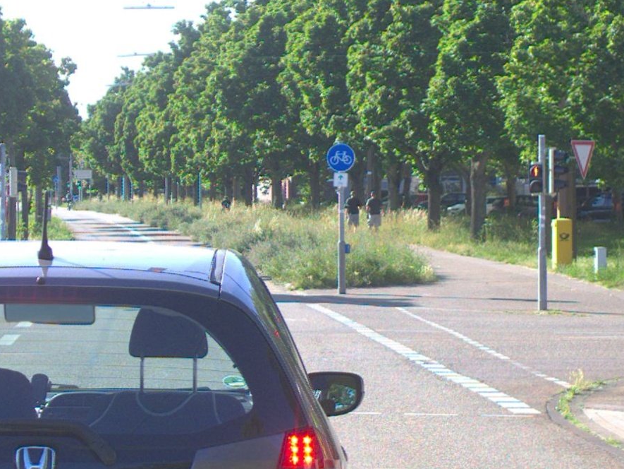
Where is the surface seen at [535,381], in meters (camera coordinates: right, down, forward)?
(2.42, 1.58, 26.32)

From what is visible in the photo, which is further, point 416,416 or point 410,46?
point 410,46

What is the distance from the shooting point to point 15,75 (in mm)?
56070

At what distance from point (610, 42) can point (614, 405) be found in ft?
100

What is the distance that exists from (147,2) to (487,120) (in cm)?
1263

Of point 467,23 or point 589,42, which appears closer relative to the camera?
point 589,42

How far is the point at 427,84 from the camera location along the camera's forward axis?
7697cm

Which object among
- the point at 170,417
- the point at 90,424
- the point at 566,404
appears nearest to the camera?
the point at 170,417

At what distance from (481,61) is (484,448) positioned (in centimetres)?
4853

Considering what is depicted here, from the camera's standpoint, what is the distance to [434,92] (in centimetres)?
7979

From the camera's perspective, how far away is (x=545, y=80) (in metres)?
55.8

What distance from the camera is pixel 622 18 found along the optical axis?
53017 millimetres

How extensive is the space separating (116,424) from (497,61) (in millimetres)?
59617

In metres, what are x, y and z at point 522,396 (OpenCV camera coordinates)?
(2.10, 1.61, 24.28)

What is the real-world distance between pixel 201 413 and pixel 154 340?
259 millimetres

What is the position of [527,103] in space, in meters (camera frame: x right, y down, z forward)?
(4.87, -2.93, 55.00)

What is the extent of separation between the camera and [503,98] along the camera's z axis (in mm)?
66373

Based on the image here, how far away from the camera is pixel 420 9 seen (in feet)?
249

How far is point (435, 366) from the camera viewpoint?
2920 centimetres

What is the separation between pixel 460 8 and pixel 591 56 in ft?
77.6

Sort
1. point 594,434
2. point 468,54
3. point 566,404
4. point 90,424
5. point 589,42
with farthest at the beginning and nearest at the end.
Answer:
1. point 468,54
2. point 589,42
3. point 566,404
4. point 594,434
5. point 90,424

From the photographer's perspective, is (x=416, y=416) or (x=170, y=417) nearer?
(x=170, y=417)

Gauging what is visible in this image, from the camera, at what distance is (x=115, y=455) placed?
7133mm
